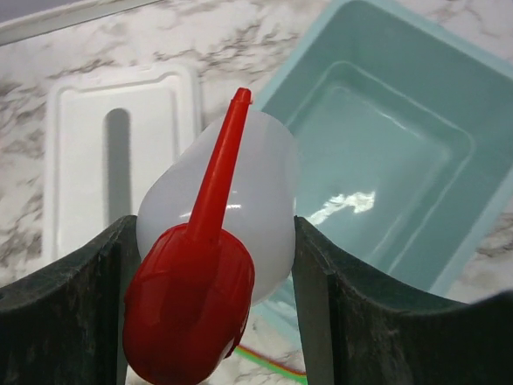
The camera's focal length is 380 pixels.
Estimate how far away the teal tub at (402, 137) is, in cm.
31.0
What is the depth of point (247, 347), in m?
0.44
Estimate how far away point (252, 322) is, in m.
0.44
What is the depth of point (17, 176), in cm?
52.0
